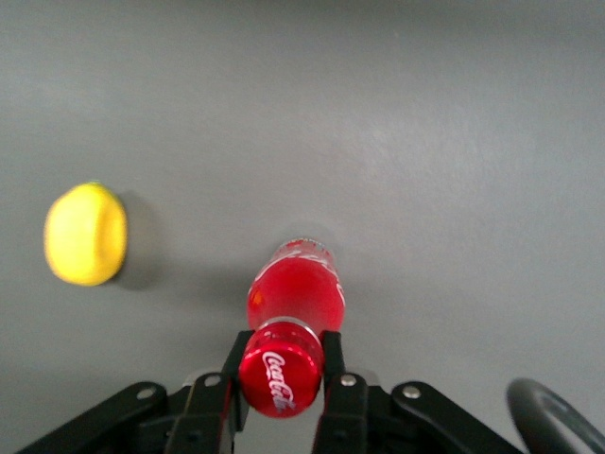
If a background remover erased everything farther away than the nearer of the bottle @ 295,295 and the lemon, would the bottle @ 295,295 survive? yes
Which way, rightward or leftward in the camera's view, must the bottle @ 295,295 be slid to knock into the lemon? leftward
Is the pixel column number of the lemon lower than that of the image's centre column? yes
